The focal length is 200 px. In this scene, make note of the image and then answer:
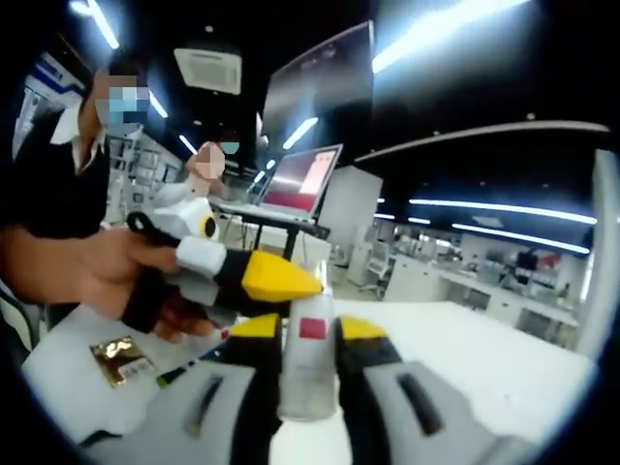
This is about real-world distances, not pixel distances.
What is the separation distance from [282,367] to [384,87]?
2774mm

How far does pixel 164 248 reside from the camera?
0.125 metres

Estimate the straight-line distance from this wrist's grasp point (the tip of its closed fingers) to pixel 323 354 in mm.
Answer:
35

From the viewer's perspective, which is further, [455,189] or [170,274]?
[455,189]

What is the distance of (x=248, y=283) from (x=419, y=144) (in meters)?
3.713

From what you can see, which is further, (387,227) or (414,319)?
(387,227)

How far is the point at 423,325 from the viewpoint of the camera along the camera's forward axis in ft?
1.428

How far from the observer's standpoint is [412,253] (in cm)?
488.2

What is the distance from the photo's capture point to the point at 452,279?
1986mm

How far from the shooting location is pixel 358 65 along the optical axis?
0.435 metres

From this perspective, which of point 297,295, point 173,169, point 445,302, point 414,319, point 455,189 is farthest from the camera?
point 173,169

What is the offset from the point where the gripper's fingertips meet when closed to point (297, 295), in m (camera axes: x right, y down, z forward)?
(-0.019, -0.012, -0.001)

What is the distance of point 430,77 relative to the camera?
4.693ft

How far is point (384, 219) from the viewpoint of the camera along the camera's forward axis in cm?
581.1

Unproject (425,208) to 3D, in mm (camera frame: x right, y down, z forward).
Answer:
(3350, -596, 5143)

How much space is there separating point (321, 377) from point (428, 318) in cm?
58.9

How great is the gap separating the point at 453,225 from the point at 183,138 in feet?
26.835

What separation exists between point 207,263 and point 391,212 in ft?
20.097

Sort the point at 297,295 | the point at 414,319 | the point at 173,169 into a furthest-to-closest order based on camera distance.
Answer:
the point at 173,169
the point at 414,319
the point at 297,295

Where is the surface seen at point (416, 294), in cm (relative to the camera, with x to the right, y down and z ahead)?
(141.3, 85.3, 232.7)

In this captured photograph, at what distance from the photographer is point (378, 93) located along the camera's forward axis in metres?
2.103

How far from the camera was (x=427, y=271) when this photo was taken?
2.258m

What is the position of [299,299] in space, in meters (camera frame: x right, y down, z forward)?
(-0.006, 0.046, 0.128)

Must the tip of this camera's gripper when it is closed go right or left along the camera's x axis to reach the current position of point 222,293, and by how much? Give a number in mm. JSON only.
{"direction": "left", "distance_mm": 73}

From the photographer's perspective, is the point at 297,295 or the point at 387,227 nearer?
the point at 297,295

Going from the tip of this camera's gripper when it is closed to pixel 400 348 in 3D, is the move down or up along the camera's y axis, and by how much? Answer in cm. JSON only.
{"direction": "down", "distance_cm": 17.2}

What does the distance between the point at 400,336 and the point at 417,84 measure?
8.273ft
